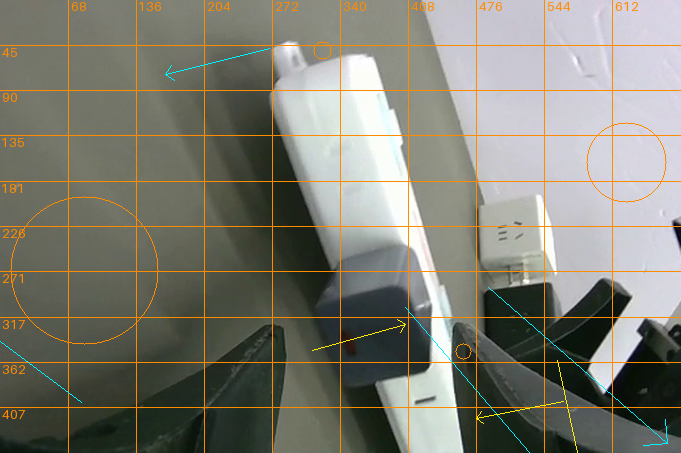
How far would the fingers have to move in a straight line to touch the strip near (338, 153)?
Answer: about 5.6 centimeters
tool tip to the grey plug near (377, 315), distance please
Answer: about 1.3 centimeters
